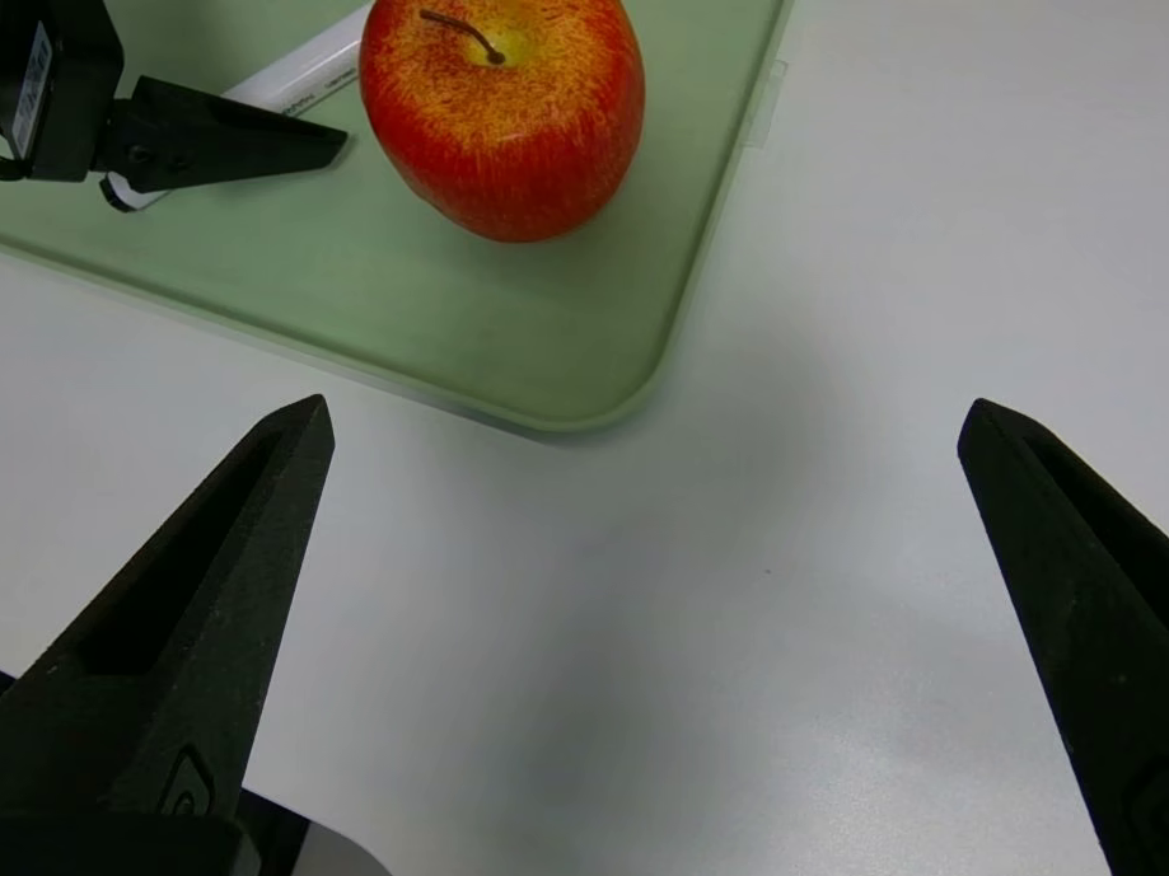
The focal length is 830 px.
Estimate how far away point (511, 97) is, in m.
0.208
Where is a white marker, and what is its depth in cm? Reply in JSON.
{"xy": [285, 90], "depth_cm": 28.4}
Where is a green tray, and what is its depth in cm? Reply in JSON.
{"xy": [522, 328], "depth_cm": 27.1}
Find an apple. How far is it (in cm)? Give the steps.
Location: (499, 78)
Opposite edges: (370, 121), (643, 121)
Apparent size = 643 - 370 = 273 px
True size ≈ 7.3 cm
Distance = focal length · true size / apparent size = 830 · 7.3 / 273 = 22.2 cm
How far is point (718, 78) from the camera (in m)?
0.269
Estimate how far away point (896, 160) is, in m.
0.257
